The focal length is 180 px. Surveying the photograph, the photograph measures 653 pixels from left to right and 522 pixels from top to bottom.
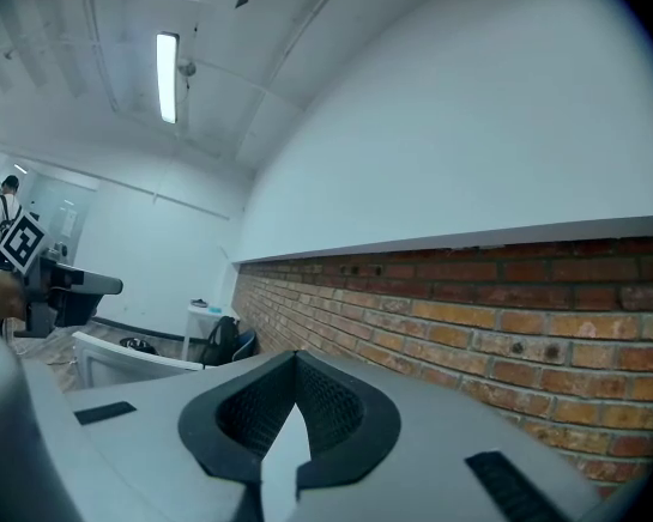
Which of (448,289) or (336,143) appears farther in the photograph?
(336,143)

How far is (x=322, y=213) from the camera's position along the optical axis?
82.5cm

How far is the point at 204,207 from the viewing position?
2.35m

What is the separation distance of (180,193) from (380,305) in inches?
120.05

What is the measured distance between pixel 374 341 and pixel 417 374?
0.587 feet

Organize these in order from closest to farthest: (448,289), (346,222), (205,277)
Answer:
(448,289) → (346,222) → (205,277)

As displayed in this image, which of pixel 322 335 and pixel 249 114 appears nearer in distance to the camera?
pixel 322 335

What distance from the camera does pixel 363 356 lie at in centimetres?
60.8

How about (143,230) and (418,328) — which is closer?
(418,328)

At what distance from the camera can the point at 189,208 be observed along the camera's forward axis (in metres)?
2.22

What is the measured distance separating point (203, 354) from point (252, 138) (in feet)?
8.82

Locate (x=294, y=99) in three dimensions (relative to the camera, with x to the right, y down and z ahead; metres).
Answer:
(-0.293, -1.727, 1.531)

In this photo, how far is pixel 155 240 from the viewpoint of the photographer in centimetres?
190.7

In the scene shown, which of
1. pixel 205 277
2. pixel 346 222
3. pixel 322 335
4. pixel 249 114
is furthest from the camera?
pixel 205 277

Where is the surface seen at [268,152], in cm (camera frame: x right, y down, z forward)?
(-83.8, -166.0, 241.1)

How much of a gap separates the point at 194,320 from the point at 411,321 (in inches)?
112.03

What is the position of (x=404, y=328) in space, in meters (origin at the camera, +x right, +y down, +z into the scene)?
(0.244, 0.208, 0.532)

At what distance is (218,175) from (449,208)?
3189 mm

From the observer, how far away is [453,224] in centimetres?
38.1

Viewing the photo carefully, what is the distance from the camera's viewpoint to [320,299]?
0.89m

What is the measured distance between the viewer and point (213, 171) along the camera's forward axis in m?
2.43

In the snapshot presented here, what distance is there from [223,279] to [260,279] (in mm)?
1249

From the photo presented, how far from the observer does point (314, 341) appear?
2.713 feet
